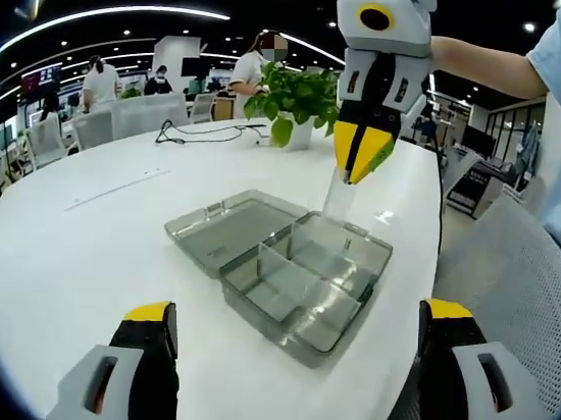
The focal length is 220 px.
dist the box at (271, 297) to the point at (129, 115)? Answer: That's roughly 44.1 inches.
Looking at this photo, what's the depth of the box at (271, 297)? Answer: About 8.3 inches from the camera.
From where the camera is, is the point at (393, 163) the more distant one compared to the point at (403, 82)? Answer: yes
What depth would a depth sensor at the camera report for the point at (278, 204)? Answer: About 12.6 inches.
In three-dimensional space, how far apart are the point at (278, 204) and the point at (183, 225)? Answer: Roughly 5.6 inches in a straight line.
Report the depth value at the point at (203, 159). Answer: The camera is 22.0 inches from the point at (203, 159).
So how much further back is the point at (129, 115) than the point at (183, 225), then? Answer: About 21.9 inches.
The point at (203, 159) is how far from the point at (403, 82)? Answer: My estimate is 20.9 inches.
